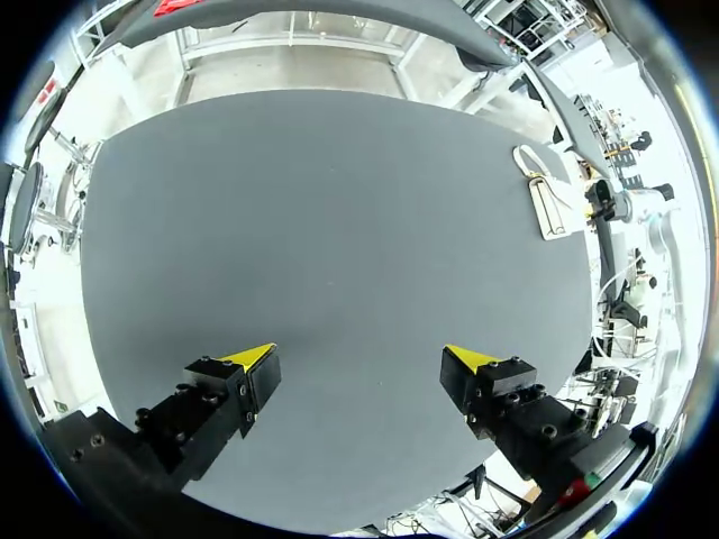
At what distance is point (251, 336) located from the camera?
22.5 cm

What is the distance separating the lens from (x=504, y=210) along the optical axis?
367 millimetres

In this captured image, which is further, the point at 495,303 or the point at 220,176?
the point at 495,303

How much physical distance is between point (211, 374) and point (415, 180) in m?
0.32

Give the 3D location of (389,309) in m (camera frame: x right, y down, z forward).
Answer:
(0.035, 0.049, 0.275)

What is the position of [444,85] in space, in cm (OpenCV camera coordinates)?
(74.3, -158.3, 152.8)

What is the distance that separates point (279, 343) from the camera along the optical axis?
9.18 inches

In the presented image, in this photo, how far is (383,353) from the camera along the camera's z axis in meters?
0.27

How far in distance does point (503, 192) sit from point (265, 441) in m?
0.54

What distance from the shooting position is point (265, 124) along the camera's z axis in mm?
251

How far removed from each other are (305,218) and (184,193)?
6.02 inches

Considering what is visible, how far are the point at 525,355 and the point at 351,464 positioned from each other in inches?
14.24

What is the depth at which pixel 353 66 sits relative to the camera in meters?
1.26

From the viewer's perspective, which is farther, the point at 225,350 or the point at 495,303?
the point at 495,303

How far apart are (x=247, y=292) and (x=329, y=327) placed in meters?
0.10

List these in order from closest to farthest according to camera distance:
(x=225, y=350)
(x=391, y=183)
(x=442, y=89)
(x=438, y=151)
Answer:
(x=225, y=350) < (x=391, y=183) < (x=438, y=151) < (x=442, y=89)

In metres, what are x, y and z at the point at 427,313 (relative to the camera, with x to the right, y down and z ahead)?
(0.087, 0.059, 0.291)

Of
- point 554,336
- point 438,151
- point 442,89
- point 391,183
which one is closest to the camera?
point 391,183

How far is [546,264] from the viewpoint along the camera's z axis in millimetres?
401

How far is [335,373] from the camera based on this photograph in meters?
0.25

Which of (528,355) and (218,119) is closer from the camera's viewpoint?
(218,119)

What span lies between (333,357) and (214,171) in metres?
0.26

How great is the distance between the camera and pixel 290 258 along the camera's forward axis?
247 mm
